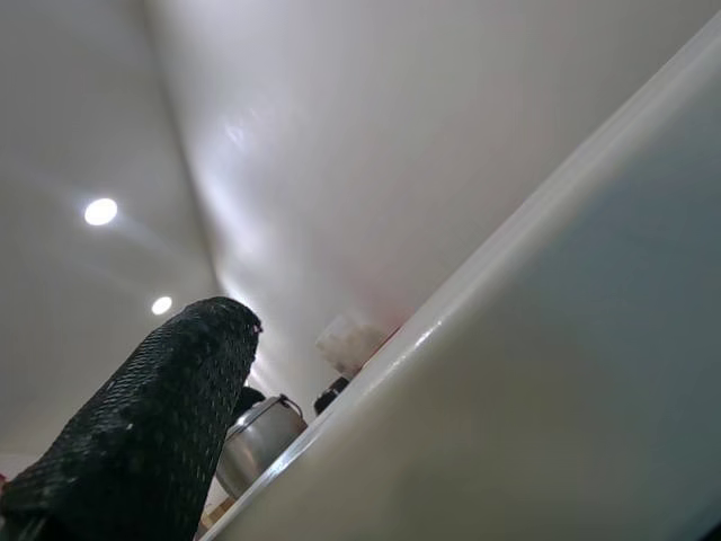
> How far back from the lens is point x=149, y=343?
About 7.8 cm
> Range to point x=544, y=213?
About 6.5 cm
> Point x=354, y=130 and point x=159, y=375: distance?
About 77.6 cm
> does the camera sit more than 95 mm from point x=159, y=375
No
